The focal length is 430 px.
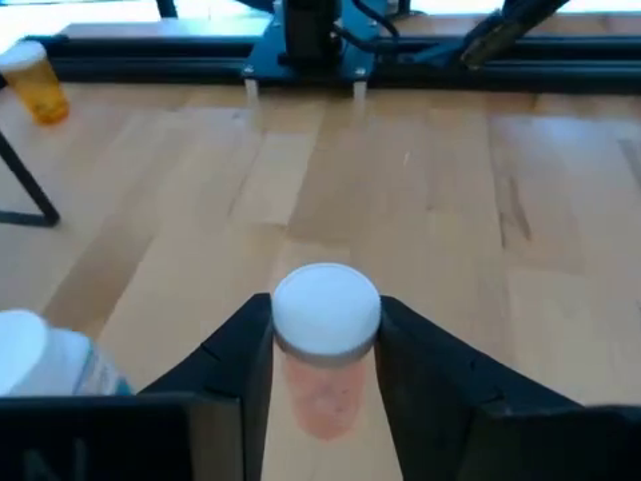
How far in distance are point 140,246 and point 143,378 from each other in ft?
0.341

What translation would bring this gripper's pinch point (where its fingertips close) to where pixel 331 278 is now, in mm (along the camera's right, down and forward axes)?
(0, -11, -2)

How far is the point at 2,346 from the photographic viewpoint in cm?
15.1

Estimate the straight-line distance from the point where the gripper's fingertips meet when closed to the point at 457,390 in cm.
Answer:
4.8

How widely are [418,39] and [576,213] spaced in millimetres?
228

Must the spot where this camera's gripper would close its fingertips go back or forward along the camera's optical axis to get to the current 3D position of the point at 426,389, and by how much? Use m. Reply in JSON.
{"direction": "back", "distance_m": 0.033}

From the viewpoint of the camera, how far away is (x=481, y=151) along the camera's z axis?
35.3 cm

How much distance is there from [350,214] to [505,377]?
247 millimetres

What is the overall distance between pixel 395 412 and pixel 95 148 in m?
0.386

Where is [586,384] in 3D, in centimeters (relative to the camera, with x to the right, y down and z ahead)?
(13.1, 7.1, 22.1)

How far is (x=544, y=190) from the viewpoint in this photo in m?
0.319

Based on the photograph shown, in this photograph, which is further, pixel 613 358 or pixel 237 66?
pixel 237 66

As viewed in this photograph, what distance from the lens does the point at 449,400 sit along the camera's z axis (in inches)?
2.70

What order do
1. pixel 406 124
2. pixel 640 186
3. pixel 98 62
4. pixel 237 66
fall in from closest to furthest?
pixel 640 186 → pixel 406 124 → pixel 237 66 → pixel 98 62

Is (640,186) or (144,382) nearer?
(144,382)

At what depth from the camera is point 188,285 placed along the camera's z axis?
273 millimetres

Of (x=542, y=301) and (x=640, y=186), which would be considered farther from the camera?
(x=640, y=186)

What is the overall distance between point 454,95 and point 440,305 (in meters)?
0.240

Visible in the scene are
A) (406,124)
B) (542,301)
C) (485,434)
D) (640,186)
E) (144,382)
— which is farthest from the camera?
(406,124)

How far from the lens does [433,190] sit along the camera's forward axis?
32.4 centimetres

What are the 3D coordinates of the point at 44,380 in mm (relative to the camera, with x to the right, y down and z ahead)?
(-103, 52, 153)

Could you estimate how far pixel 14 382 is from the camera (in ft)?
0.467

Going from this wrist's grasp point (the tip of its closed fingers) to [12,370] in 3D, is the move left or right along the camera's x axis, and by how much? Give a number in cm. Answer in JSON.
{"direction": "left", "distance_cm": 11.2}

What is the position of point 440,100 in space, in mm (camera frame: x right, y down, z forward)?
(109, -129, 408)

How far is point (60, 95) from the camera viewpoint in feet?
1.364

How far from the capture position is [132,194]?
13.32 inches

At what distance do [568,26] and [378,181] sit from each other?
1.056 feet
